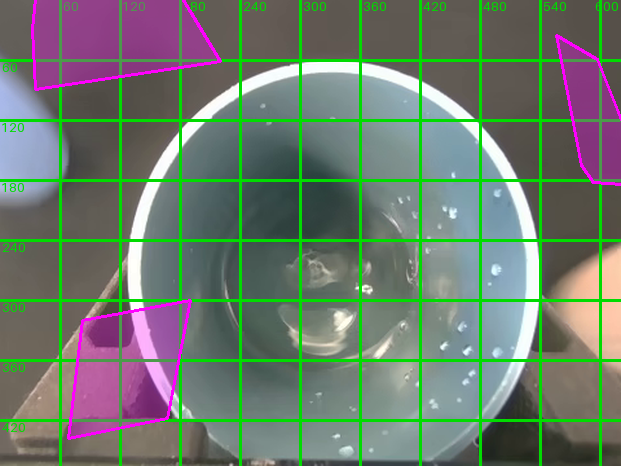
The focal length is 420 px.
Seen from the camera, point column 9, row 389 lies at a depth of 24.3 centimetres.
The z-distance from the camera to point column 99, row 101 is 28.6 centimetres.
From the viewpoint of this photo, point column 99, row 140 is 27.9 centimetres away.
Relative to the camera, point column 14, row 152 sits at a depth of 22.4 centimetres.
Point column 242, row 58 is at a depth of 29.2 centimetres.
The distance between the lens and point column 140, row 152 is 27.7 centimetres.
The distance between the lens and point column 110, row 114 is 28.3 centimetres.
